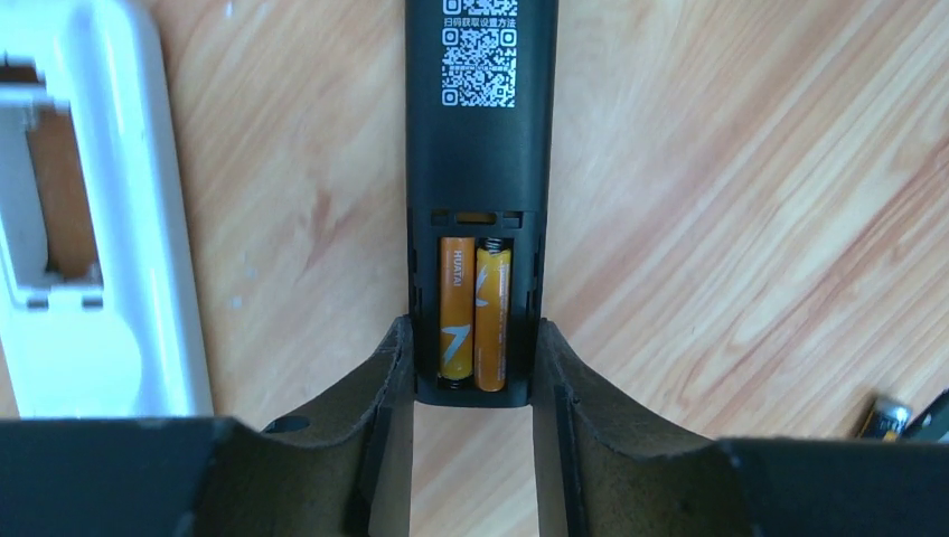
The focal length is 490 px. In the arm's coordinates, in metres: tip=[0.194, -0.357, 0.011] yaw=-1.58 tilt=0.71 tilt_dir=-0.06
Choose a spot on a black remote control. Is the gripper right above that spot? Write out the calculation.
Black remote control: pixel (480, 123)
Spot straight below the gripper: (478, 329)
Error right in the picture ≈ -0.001 m
Error up in the picture ≈ 0.059 m
Picture right, in the arm's axes = (cos(yaw), sin(yaw)) = (cos(-1.58), sin(-1.58)) = (-0.009, -1.000)
Picture up, in the arm's axes = (-sin(yaw), cos(yaw)) = (1.000, -0.009)
Move = error right × picture right + error up × picture up = -0.001 × (-0.009, -1.000) + 0.059 × (1.000, -0.009) = (0.059, 0.000) m
Goal = tip + move = (0.194, -0.357) + (0.059, 0.000) = (0.253, -0.357) m
Length of the move = √(0.059² + 0.000²) = 0.059 m
Lined up (within 0.02 m)? 0.059 ≥ 0.02, so no
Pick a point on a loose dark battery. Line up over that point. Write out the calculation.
Loose dark battery: pixel (890, 416)
Spot straight below the gripper: (478, 329)
Error right in the picture ≈ 0.141 m
Error up in the picture ≈ -0.033 m
Picture right, in the arm's axes = (cos(yaw), sin(yaw)) = (cos(-1.58), sin(-1.58)) = (-0.009, -1.000)
Picture up, in the arm's axes = (-sin(yaw), cos(yaw)) = (1.000, -0.009)
Move = error right × picture right + error up × picture up = 0.141 × (-0.009, -1.000) + (-0.033) × (1.000, -0.009) = (-0.034, -0.141) m
Goal = tip + move = (0.194, -0.357) + (-0.034, -0.141) = (0.160, -0.498) m
Length of the move = √((-0.034)² + (-0.141)²) = 0.145 m
Lined up to begin with (within 0.02 m)? 0.145 ≥ 0.02, so no
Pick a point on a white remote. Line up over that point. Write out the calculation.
White remote: pixel (137, 235)
Spot straight below the gripper: (478, 329)
Error right in the picture ≈ -0.089 m
Error up in the picture ≈ 0.030 m
Picture right, in the arm's axes = (cos(yaw), sin(yaw)) = (cos(-1.58), sin(-1.58)) = (-0.009, -1.000)
Picture up, in the arm's axes = (-sin(yaw), cos(yaw)) = (1.000, -0.009)
Move = error right × picture right + error up × picture up = -0.089 × (-0.009, -1.000) + 0.030 × (1.000, -0.009) = (0.031, 0.089) m
Goal = tip + move = (0.194, -0.357) + (0.031, 0.089) = (0.225, -0.268) m
Length of the move = √(0.031² + 0.089²) = 0.094 m
Lined up to begin with (within 0.02 m)? 0.094 ≥ 0.02, so no
